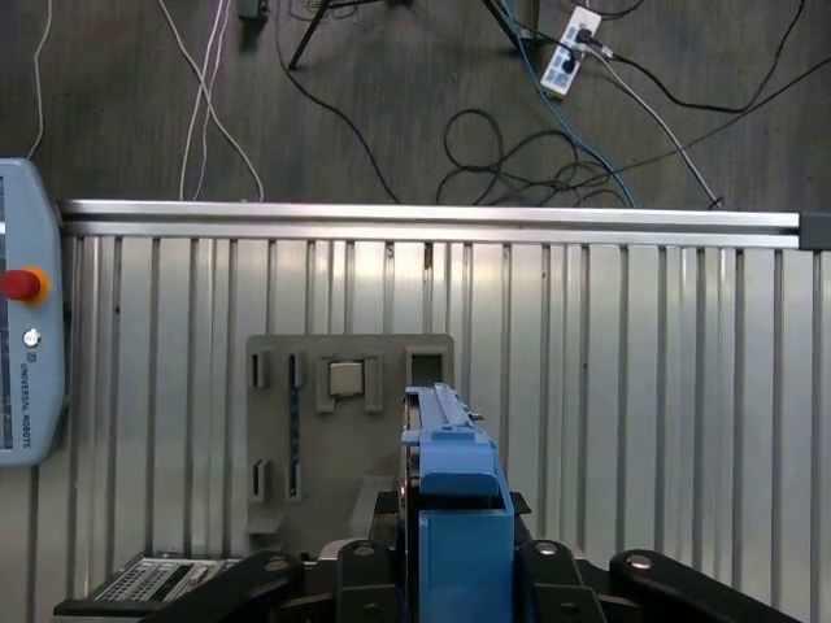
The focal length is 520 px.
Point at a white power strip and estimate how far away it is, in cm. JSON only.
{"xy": [569, 51], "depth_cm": 135.8}
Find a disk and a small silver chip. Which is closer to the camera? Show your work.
Disk: at (455, 513), depth ≈ 11.7 cm
Small silver chip: at (344, 380), depth ≈ 50.6 cm
Depths: 11.7 < 50.6
Closer to the camera: disk
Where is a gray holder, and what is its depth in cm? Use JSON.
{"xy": [347, 427], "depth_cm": 51.4}
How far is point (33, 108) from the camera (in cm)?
139.5
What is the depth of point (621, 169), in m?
1.377
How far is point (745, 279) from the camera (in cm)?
52.5
